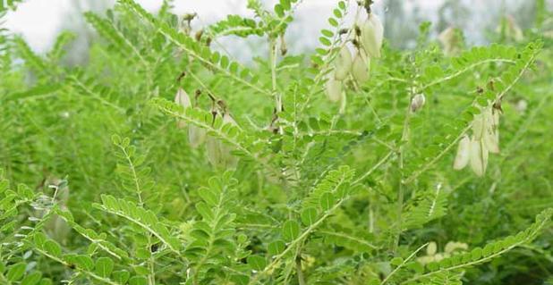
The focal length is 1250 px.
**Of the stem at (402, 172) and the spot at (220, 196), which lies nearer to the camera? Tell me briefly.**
The spot at (220, 196) is closer.

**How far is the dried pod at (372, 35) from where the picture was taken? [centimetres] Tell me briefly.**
That's 70.1 centimetres.

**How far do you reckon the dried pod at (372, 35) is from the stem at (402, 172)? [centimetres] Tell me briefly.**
Roughly 7.9 centimetres in a straight line.

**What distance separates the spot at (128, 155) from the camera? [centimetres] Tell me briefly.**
Maybe 61.6 centimetres.

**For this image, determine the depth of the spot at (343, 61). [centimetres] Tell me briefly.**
70.4 centimetres.

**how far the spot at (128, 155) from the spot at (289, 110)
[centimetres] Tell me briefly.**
Around 9.0 centimetres.

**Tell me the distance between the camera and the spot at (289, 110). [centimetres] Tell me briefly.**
Roughly 65.2 centimetres from the viewpoint.

